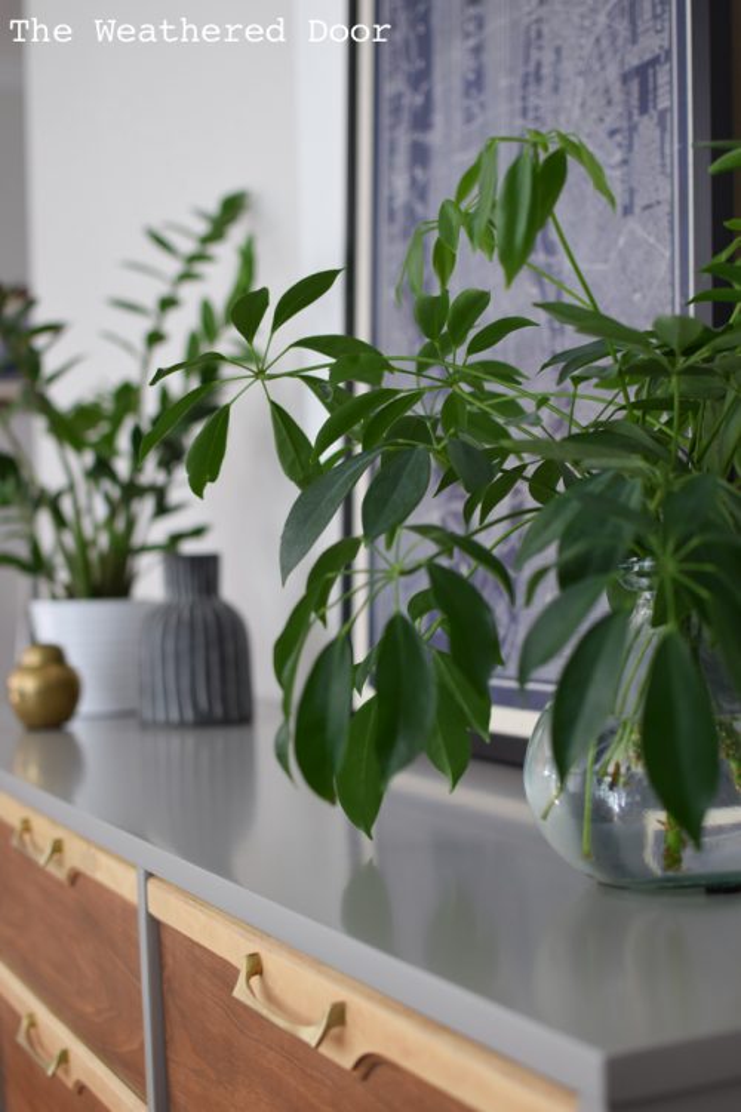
[request] Please check if the green leaf seen at (680, 734)'s width goes beyond 0.022m. True or false?
[reply] true
[request] Does the grey ceramic vase seen at (194, 651) fit in 0.06m of space side to side? True or false?
[reply] false
[request] Give me a length estimate for the grey ceramic vase seen at (194, 651). Roughly is fine.
[reply] approximately 0.2m
[request] Of the brass drawer handle seen at (274, 1016) and the green leaf seen at (680, 734), which has the smaller depth?
[reply] the green leaf
